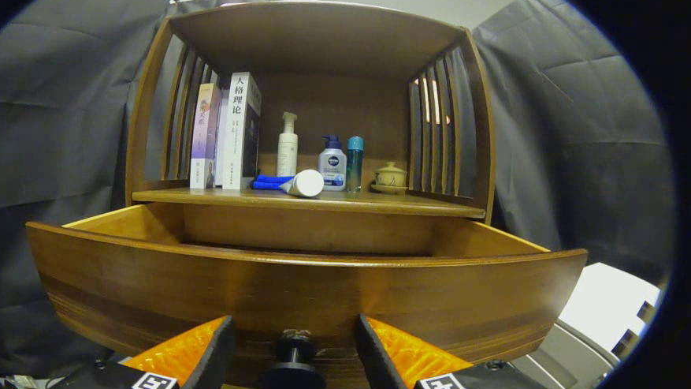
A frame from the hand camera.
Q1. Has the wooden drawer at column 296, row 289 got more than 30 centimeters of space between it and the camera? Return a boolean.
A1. false

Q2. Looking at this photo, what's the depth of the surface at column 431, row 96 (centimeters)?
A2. 55.8 centimeters

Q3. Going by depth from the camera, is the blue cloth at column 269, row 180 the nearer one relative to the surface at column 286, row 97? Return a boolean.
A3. true

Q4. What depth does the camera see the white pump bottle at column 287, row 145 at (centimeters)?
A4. 54.7 centimeters

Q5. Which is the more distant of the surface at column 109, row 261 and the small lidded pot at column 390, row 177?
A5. the small lidded pot at column 390, row 177

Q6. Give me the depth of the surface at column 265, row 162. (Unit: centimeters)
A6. 64.2 centimeters

